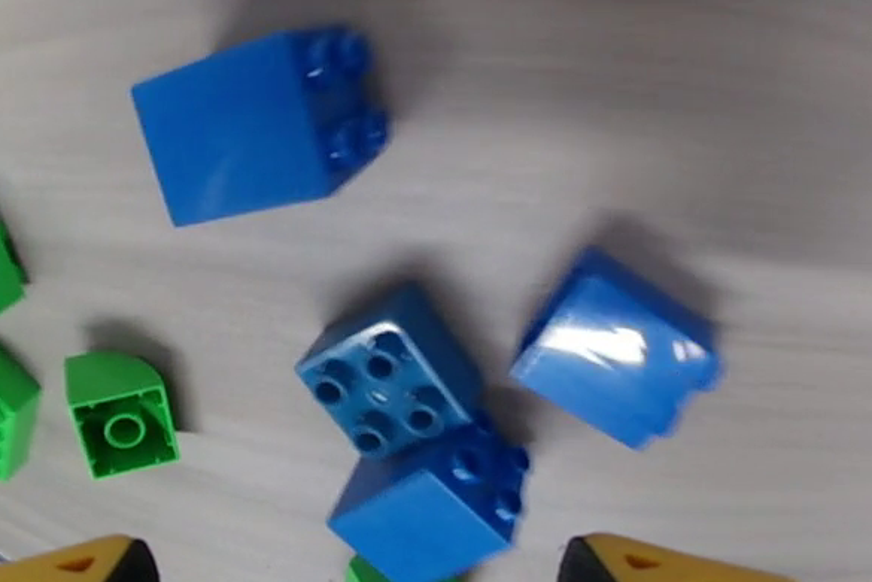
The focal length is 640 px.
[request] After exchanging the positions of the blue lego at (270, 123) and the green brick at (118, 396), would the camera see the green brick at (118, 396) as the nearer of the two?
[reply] yes
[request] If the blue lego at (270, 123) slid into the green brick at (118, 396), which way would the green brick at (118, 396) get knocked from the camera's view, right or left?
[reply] left
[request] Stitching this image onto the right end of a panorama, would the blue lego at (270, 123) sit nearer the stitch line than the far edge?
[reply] yes
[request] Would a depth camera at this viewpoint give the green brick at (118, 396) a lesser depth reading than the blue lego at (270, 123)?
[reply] no
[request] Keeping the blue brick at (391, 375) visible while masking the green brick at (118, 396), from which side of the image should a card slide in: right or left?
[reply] left
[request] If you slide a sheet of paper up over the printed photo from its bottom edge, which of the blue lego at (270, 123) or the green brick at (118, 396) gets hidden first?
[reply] the green brick
